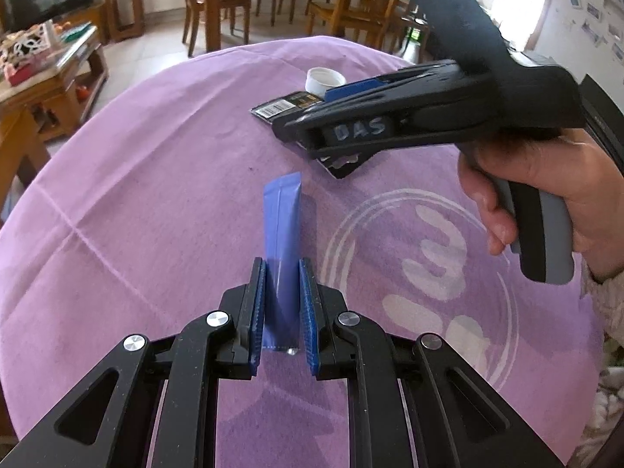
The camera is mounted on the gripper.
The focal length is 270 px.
Relative to the blue sachet at (282, 218), the white printed logo at (429, 262) is on the right in the image.
toward the card at (281, 108), the camera-relative depth direction for the blue sachet at (282, 218): farther
The side of the image the white printed logo at (429, 262) must move toward to reach the card at (281, 108) is the left.
The way the white printed logo at (429, 262) must go, vertically in the frame, to land at the card at (281, 108) is up.
